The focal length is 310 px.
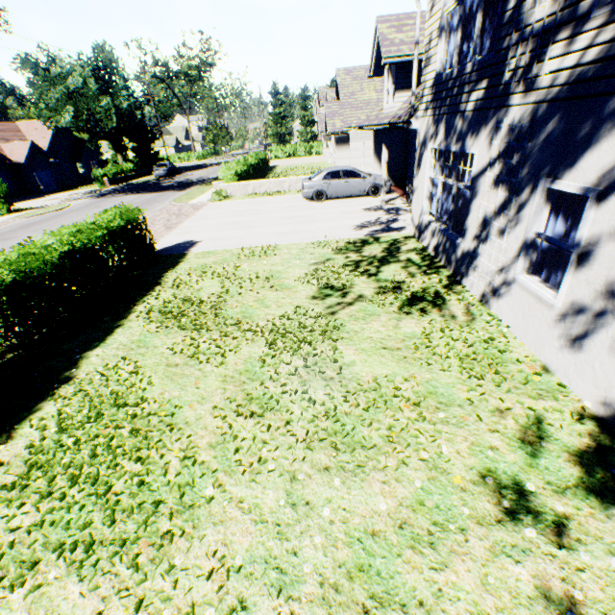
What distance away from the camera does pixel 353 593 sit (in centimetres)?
264

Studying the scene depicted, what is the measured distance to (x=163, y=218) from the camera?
1673cm

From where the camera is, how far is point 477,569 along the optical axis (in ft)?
8.88

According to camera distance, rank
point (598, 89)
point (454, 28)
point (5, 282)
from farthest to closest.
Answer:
1. point (454, 28)
2. point (5, 282)
3. point (598, 89)

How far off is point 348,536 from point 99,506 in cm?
280

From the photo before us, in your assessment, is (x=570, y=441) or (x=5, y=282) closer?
(x=570, y=441)

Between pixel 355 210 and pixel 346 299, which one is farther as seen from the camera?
pixel 355 210

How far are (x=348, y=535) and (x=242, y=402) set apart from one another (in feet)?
7.55

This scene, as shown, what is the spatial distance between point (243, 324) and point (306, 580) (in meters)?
4.59

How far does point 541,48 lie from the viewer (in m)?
4.35

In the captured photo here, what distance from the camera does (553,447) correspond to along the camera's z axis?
361 cm

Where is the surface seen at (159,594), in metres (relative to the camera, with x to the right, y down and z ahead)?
(-1.32, 2.57, 2.76)

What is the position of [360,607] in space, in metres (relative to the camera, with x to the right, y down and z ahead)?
(0.44, 2.50, 2.56)

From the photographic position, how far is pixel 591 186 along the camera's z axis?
12.3 ft

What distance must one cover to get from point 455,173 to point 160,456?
8.09m

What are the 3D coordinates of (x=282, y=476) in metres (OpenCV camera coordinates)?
(-0.30, 1.98, 3.61)

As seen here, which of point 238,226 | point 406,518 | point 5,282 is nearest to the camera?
point 406,518

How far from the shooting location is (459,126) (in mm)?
6836

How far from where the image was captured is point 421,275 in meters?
7.84

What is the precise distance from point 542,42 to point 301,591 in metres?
7.24

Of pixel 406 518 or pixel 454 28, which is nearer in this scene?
pixel 406 518

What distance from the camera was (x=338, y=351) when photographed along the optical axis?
5.45 m

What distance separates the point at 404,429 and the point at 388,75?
15288 millimetres
